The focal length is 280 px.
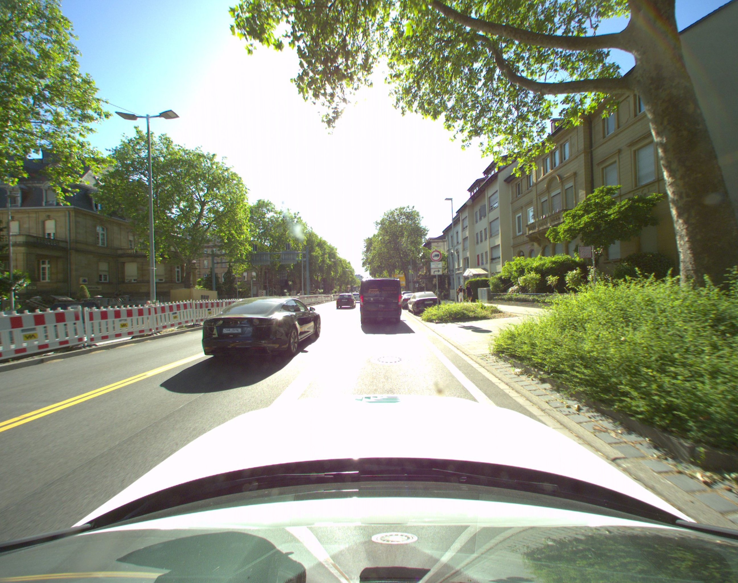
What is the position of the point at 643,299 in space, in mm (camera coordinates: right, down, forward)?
(4043, 150, 4141)

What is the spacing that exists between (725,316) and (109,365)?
10739 millimetres

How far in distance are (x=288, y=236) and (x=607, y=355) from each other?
2066 inches

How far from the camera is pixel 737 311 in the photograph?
332cm

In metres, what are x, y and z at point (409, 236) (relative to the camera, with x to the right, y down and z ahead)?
(6.54, -9.61, 50.55)

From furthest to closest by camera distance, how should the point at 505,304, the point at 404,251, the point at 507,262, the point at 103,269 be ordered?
1. the point at 404,251
2. the point at 103,269
3. the point at 507,262
4. the point at 505,304

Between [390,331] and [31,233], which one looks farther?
[31,233]

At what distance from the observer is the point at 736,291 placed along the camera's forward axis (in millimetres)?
3582

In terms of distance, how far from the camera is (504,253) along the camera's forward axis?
27751 millimetres

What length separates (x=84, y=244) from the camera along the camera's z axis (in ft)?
96.0

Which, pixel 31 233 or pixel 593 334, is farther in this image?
pixel 31 233

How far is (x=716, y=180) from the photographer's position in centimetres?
436

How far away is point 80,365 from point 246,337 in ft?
13.5

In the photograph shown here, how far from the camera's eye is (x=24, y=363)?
5869mm

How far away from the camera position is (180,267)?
3732cm

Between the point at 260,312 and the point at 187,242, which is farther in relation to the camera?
the point at 187,242

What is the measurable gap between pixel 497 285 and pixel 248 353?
2084 centimetres

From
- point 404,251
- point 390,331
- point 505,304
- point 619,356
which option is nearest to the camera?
point 619,356

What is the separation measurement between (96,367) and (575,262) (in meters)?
21.4

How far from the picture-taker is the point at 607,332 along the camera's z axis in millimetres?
3715

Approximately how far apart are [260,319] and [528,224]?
2255cm

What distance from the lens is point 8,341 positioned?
14.0 m

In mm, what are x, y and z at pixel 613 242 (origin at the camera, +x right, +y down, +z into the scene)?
(11539, -2278, 13334)
